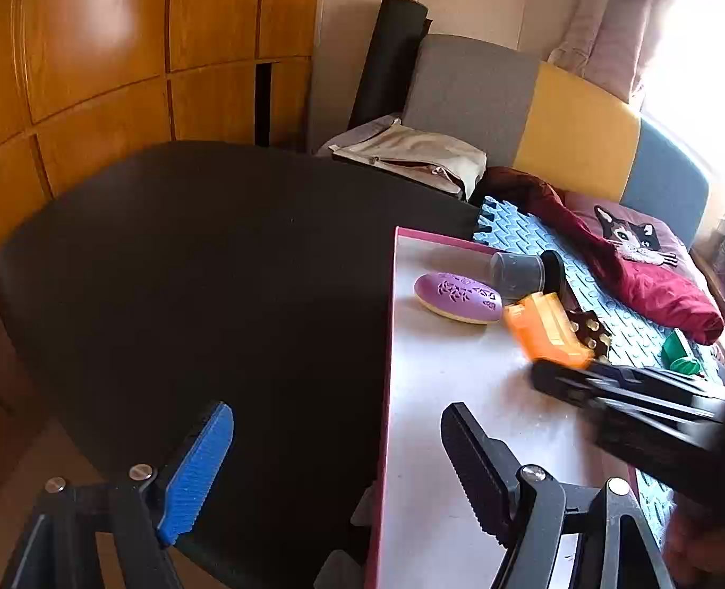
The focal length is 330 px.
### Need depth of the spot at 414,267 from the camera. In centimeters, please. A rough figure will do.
31

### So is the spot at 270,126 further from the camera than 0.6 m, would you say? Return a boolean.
True

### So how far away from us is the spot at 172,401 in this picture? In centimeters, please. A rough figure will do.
19

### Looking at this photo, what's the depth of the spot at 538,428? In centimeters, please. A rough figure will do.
20

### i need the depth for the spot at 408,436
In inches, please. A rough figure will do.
7

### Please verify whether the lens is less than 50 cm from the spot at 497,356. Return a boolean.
True

